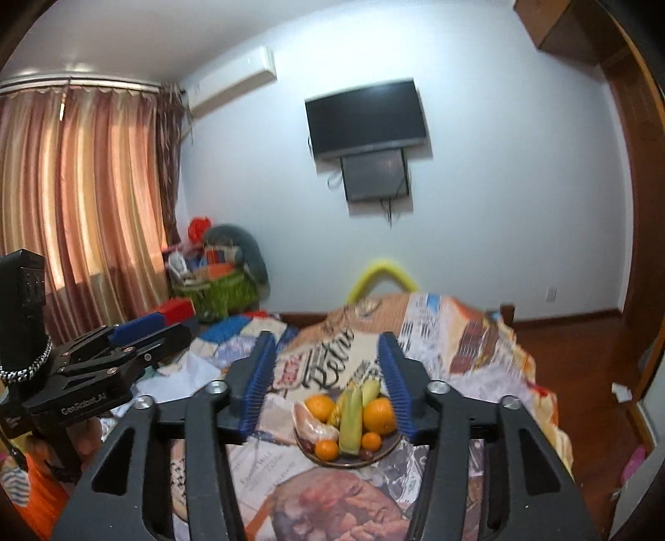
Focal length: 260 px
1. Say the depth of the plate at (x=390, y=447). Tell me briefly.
Measured from the camera, the plate at (x=390, y=447) is 0.33 m away.
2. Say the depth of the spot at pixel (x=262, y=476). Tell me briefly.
Measured from the camera, the spot at pixel (x=262, y=476) is 0.31 m away.
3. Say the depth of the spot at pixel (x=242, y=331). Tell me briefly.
Measured from the camera, the spot at pixel (x=242, y=331) is 1.21 m away.
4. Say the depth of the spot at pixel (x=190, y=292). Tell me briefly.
Measured from the camera, the spot at pixel (x=190, y=292) is 1.70 m away.
